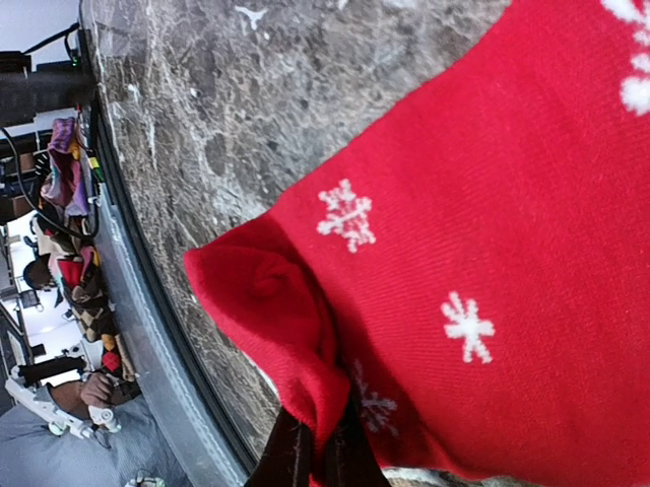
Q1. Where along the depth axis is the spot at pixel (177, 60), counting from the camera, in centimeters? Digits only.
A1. 12.9

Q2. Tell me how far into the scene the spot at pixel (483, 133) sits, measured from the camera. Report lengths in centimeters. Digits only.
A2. 4.6

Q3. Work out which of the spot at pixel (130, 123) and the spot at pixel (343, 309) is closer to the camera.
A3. spot at pixel (343, 309)

